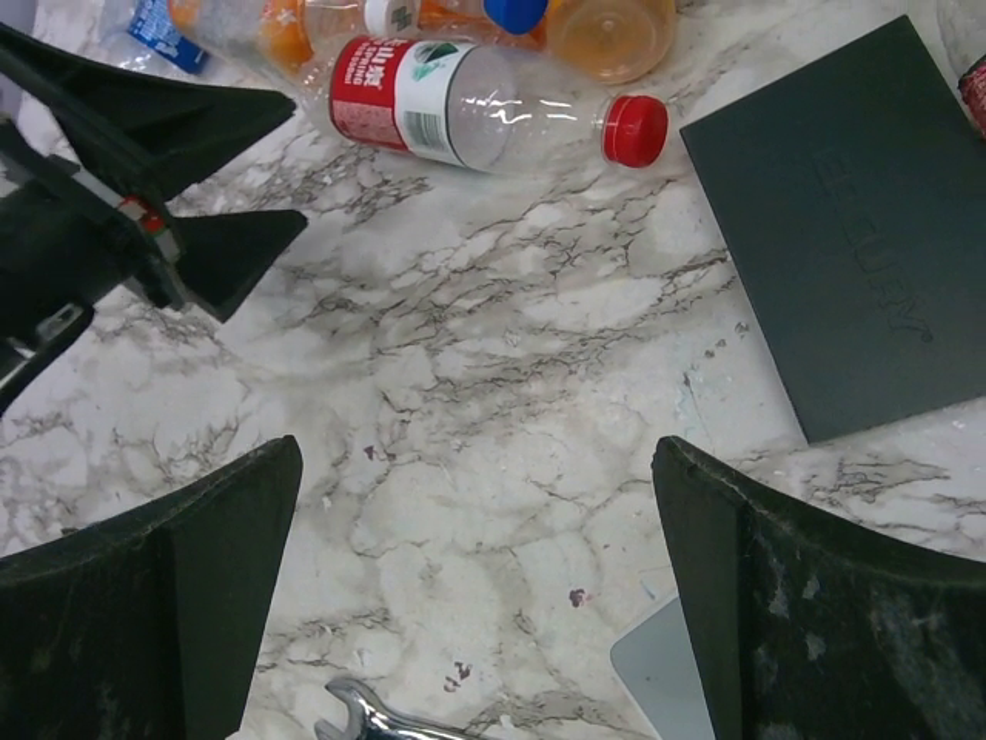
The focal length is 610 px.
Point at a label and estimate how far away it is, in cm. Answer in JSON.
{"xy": [389, 96], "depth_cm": 32.9}
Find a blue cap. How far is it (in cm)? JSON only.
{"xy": [521, 23], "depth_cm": 30.8}
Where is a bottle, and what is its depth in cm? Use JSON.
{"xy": [490, 108], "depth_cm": 33.7}
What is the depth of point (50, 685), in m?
0.067
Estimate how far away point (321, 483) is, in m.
0.388
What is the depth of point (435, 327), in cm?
36.5
